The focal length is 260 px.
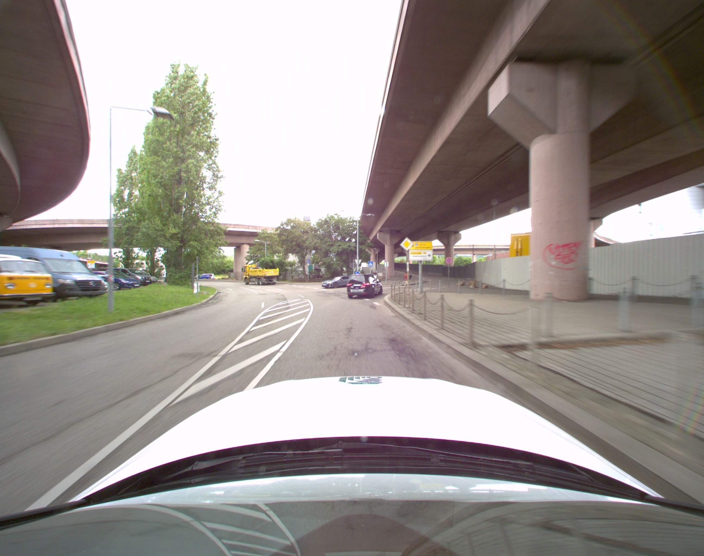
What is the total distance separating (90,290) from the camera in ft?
42.7

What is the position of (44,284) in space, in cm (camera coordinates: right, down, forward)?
(-1275, 33, 1076)

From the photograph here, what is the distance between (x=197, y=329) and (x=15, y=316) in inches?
227

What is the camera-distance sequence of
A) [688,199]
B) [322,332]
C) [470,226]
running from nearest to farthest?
[322,332] → [470,226] → [688,199]

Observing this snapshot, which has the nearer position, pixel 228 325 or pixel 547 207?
pixel 228 325

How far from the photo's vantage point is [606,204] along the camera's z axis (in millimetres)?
34254

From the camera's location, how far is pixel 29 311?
9262 millimetres

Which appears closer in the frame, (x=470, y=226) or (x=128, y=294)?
(x=128, y=294)

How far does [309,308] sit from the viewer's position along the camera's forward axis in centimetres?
1340

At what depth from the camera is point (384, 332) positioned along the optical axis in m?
7.41

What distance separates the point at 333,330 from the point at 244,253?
211ft

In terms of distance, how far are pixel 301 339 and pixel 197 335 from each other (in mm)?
3323

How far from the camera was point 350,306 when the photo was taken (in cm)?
1359

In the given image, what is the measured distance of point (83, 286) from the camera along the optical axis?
12.8 meters

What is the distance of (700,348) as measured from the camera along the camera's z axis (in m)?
4.49

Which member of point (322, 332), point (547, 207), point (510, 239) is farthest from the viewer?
point (510, 239)

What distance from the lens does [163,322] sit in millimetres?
10066

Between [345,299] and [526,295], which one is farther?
[345,299]

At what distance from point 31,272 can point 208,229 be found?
2327 centimetres

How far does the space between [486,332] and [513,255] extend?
63.0 ft

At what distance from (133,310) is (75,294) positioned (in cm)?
462

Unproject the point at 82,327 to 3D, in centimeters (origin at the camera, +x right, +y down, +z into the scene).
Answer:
(-840, 155, 806)

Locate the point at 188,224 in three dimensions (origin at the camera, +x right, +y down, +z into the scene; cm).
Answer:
(-2082, -639, 3262)
